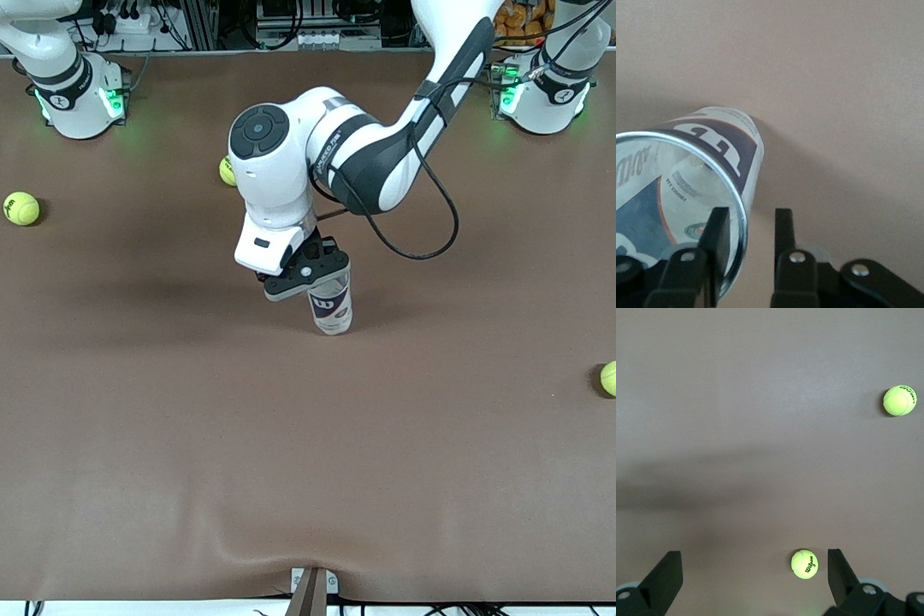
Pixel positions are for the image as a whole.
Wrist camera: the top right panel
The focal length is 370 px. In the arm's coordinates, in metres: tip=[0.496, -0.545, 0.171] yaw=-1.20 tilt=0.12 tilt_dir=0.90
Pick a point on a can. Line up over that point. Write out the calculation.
Can: pixel (711, 143)
Spot straight below the gripper: (751, 244)
Error right in the picture ~ -0.018 m
Error up in the picture ~ 0.046 m
Picture right, in the arm's axes = (cos(yaw), sin(yaw)) = (cos(-1.20), sin(-1.20)) = (0.362, -0.932)
Picture up, in the arm's axes = (-sin(yaw), cos(yaw)) = (0.932, 0.362)
Move = error right * picture right + error up * picture up = -0.018 * (0.362, -0.932) + 0.046 * (0.932, 0.362) = (0.036, 0.033) m
Target = tip + move = (0.496, -0.545) + (0.036, 0.033) = (0.532, -0.512) m
Distance to move = sqrt(0.036**2 + 0.033**2) = 0.049 m
Lined up already (within 0.02 m)? 0.049 >= 0.02, so no
